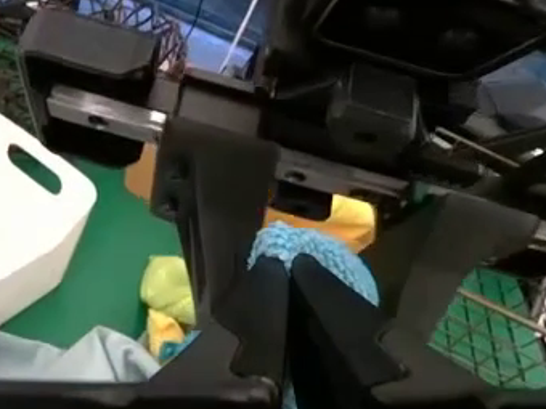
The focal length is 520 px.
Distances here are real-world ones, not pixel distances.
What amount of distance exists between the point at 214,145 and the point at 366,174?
50 mm

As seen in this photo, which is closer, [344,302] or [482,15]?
[344,302]

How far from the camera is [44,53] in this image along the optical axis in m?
0.117

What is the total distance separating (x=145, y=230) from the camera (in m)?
0.453

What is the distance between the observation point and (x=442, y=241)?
0.478ft

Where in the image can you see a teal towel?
(342, 260)

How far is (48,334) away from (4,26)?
1.477 ft

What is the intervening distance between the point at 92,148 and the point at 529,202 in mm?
134

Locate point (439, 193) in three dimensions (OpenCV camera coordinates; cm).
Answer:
(5.0, -0.4, 16.3)

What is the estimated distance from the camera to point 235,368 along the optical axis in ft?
0.201

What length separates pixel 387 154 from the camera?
151 millimetres

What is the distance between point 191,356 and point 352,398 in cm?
2.0

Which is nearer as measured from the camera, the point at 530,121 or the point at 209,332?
the point at 209,332

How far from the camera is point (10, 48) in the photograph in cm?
59.1

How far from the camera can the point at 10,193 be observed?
0.383 meters

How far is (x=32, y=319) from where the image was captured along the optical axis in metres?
0.341

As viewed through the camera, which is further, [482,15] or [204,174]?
[204,174]

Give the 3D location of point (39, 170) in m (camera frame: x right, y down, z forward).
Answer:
(-0.200, -0.029, 0.427)
